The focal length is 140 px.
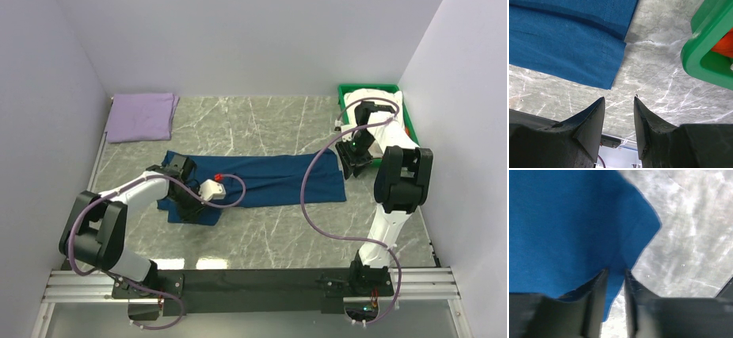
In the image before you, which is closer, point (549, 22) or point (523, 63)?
point (549, 22)

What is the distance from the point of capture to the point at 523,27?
16.1cm

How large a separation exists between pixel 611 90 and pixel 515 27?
0.506ft

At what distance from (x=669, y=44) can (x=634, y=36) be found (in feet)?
0.138

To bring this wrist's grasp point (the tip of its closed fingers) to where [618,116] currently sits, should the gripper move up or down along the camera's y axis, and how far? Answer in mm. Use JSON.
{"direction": "down", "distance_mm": 55}

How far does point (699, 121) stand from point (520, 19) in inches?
13.06

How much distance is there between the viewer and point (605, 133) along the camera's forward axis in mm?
405

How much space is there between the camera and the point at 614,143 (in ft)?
1.447

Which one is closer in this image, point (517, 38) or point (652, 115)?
point (652, 115)

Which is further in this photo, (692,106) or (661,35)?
(692,106)

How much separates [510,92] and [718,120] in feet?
1.426

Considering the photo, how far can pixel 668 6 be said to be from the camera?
0.127m

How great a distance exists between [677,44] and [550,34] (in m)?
0.151

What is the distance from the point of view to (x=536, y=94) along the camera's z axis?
0.285 meters

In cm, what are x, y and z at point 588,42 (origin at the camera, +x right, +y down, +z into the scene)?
(-4.2, -4.9, 16.4)

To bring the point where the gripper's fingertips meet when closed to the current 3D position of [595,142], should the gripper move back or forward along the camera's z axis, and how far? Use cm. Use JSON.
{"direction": "back", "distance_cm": 4.6}

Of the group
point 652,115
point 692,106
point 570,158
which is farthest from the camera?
point 692,106

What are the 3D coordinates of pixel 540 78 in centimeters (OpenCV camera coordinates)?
(-14.6, -0.9, 24.0)

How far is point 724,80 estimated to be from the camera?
104 mm

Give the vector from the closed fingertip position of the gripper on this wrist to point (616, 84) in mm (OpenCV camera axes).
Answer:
(-6, -16, 75)

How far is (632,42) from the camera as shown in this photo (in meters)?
0.162

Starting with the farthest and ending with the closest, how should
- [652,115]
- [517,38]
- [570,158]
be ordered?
[517,38], [652,115], [570,158]

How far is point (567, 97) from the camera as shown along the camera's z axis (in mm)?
278

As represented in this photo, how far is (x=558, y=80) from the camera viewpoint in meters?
0.236

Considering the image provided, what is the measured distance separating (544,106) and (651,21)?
308 millimetres

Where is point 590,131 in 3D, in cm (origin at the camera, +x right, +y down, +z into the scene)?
(-2.1, 3.1, 8.8)

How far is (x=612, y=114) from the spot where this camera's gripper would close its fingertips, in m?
0.165
